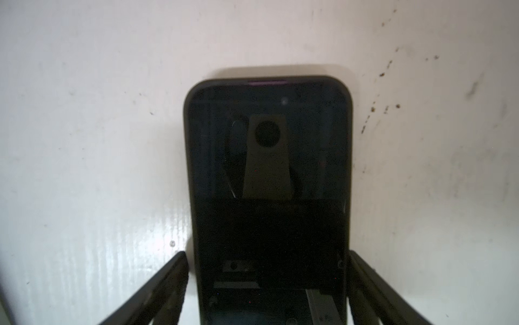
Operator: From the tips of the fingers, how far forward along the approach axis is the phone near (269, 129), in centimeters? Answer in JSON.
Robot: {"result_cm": 1.8}
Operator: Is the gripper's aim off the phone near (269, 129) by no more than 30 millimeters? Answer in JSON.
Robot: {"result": false}
